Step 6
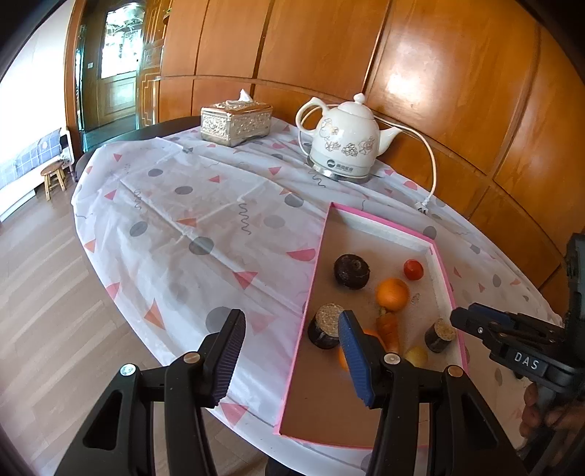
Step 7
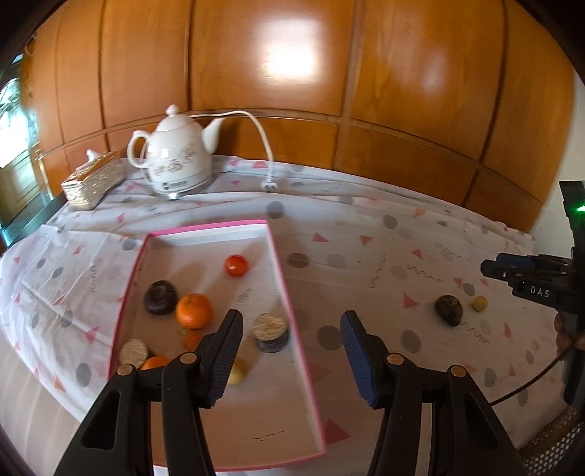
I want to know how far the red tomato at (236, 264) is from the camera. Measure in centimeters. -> Roughly 26.9cm.
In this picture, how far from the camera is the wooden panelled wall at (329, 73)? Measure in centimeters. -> Roughly 36.0cm.
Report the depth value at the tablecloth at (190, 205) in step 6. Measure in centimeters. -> Roughly 30.7cm.
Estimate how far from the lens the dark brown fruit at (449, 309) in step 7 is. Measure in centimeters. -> Roughly 24.6cm.
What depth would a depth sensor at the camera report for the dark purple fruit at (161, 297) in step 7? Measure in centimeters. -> Roughly 22.0cm.
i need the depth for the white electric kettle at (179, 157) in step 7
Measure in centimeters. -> Roughly 37.9cm.
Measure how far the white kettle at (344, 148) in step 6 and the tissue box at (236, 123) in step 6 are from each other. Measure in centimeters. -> Roughly 26.4cm.
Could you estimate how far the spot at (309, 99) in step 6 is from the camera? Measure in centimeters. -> Roughly 54.7cm.
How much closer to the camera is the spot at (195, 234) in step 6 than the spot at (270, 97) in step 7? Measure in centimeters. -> 15.1cm.
